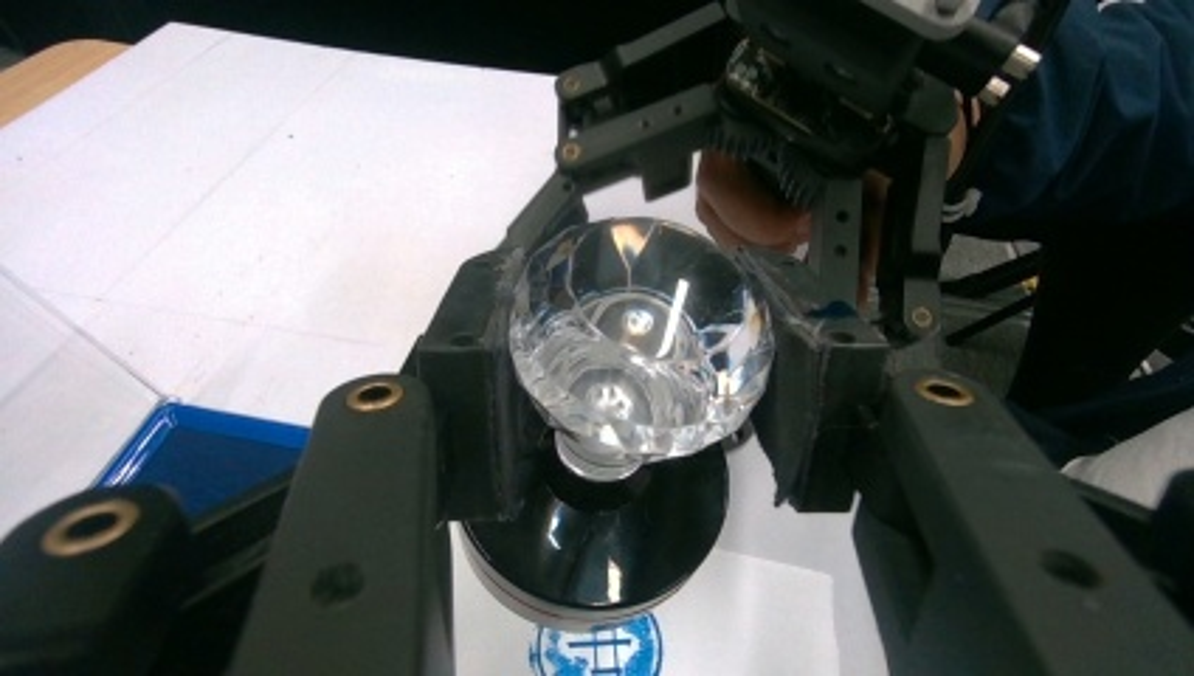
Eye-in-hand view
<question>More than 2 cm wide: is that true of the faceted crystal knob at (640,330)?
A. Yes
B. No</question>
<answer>A</answer>
